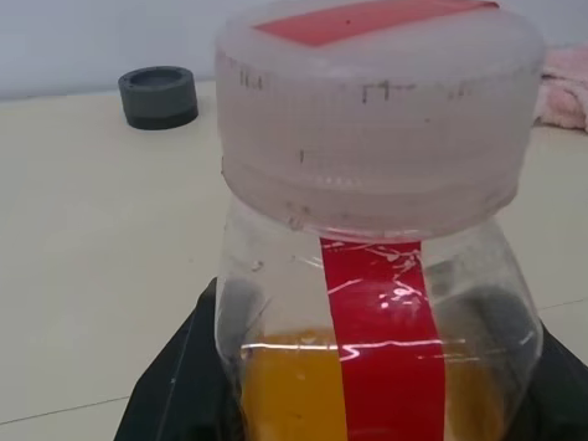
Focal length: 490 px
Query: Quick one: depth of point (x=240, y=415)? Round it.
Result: It's roughly 0.06 m from the lens.
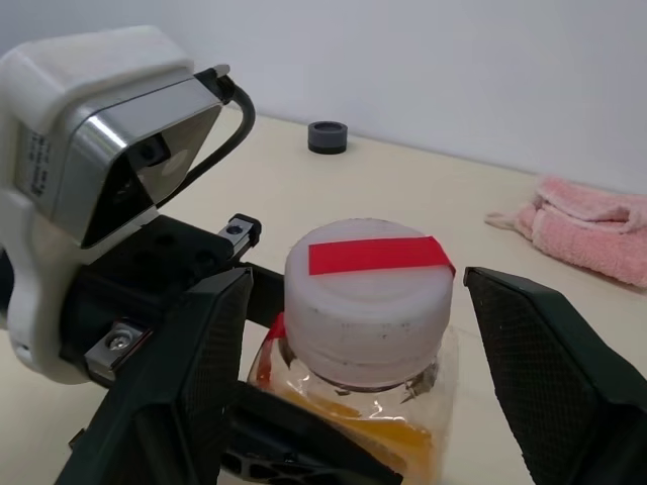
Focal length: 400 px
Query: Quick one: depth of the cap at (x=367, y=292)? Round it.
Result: It's roughly 0.09 m from the lens.
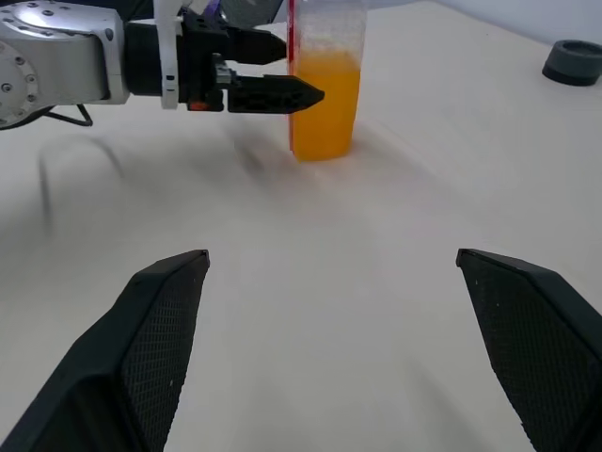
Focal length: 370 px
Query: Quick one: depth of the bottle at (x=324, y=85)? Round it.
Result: It's roughly 0.29 m from the lens.
